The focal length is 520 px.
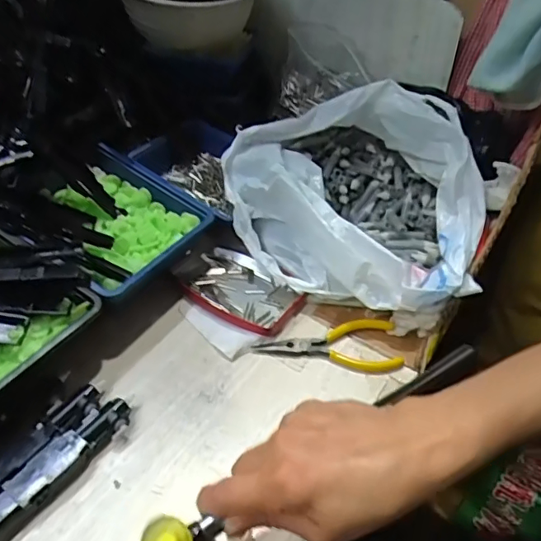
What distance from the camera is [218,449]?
0.382m

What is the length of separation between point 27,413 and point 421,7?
533 mm

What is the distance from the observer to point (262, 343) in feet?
1.481

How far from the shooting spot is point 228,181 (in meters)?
0.529

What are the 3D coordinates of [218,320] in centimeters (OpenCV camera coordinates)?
(-4.7, 4.5, 46.8)

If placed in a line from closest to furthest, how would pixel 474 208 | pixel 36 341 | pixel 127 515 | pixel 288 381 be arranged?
pixel 127 515 < pixel 36 341 < pixel 288 381 < pixel 474 208

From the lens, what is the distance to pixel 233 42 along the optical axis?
2.049ft

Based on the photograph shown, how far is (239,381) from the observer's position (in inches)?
16.81

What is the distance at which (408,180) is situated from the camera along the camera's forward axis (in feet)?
1.944

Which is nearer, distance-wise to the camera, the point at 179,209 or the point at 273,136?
the point at 179,209

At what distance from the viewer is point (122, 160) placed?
1.724ft

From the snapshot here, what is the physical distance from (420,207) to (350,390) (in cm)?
22.9

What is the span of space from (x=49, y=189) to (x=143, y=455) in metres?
0.278

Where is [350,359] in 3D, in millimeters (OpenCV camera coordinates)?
(70, 78, 447)

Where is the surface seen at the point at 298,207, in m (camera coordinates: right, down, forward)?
(0.027, -0.059, 0.481)

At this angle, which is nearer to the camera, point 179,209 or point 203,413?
point 203,413

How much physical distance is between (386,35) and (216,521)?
0.533m

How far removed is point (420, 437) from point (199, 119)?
0.464 meters

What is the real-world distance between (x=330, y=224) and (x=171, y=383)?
0.198 meters

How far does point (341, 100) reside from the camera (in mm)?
540

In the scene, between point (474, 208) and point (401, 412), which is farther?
point (474, 208)

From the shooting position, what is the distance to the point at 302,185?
499 millimetres

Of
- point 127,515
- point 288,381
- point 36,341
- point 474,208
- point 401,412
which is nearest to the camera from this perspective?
point 401,412
